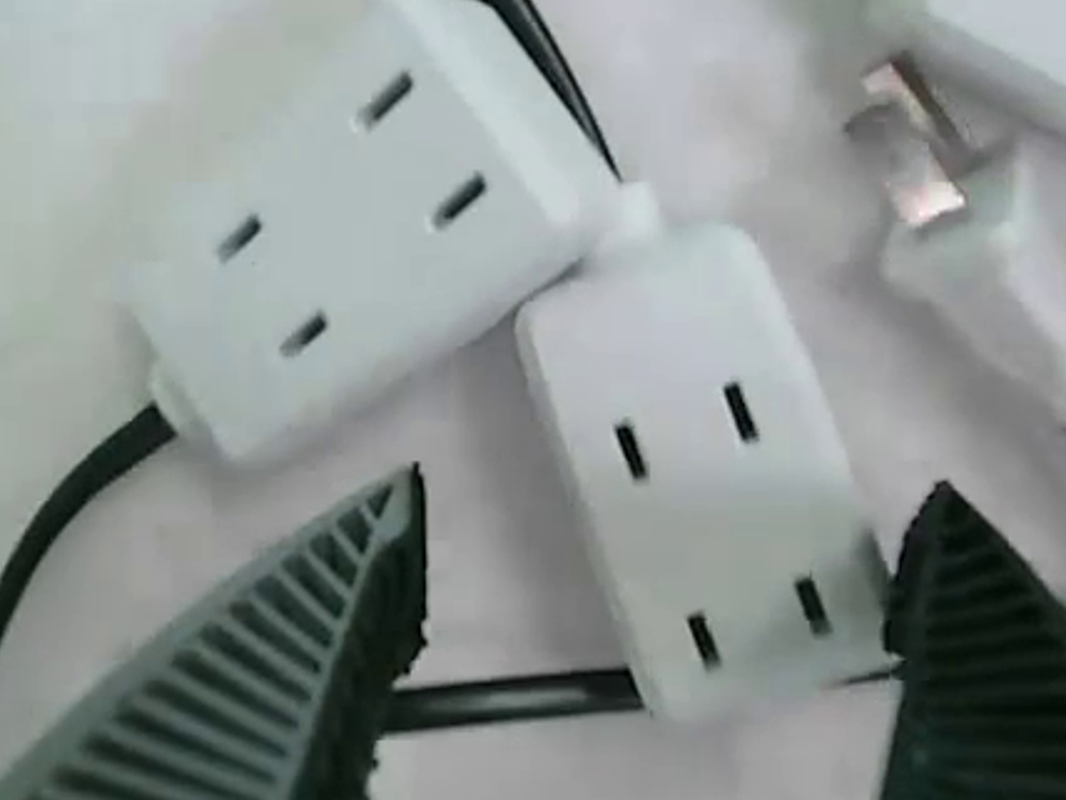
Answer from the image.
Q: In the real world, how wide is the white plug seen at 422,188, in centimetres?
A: 2.9 centimetres.
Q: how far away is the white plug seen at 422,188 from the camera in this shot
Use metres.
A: 0.111 metres.
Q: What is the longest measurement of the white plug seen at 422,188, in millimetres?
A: 57 millimetres.
